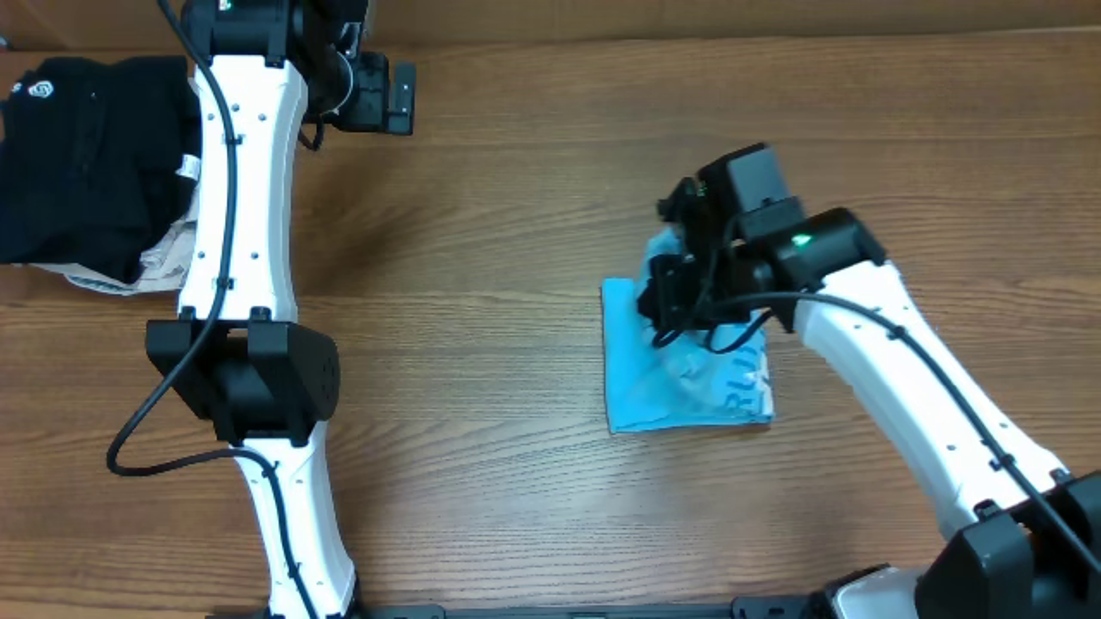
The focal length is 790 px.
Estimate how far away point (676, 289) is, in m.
0.699
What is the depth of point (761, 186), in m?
0.602
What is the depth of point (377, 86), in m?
0.705
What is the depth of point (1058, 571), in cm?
44.9
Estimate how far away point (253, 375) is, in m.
0.548
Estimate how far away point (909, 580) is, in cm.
56.7
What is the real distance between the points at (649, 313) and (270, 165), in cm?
39.7
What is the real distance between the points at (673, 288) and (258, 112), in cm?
36.8
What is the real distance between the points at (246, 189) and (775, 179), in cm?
38.2
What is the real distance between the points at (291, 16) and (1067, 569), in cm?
59.1
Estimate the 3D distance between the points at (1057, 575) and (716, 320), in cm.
33.2
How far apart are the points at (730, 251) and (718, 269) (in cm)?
1.8
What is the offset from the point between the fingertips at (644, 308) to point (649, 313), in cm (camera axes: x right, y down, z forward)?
0.3, 0.5, -2.1
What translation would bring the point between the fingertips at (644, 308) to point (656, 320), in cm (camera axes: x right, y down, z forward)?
0.0, 1.1, -9.2
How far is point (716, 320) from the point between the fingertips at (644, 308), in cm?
10.3
